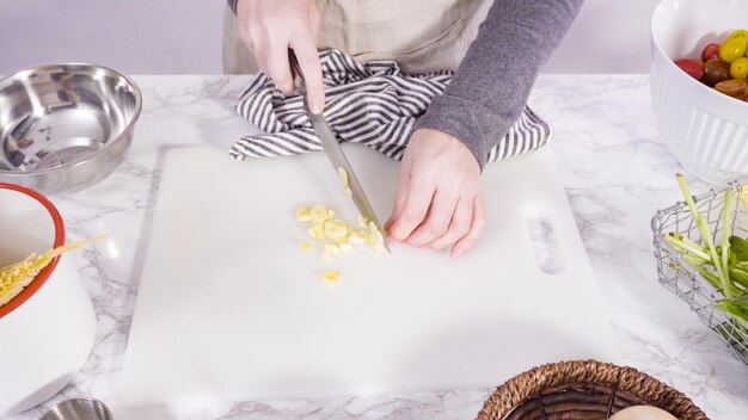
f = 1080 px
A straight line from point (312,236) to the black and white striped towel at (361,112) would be 0.17m long.
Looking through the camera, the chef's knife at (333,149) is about 1.18m away.
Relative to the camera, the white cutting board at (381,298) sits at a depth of 1.11m.
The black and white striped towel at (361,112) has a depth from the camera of 1.25m.
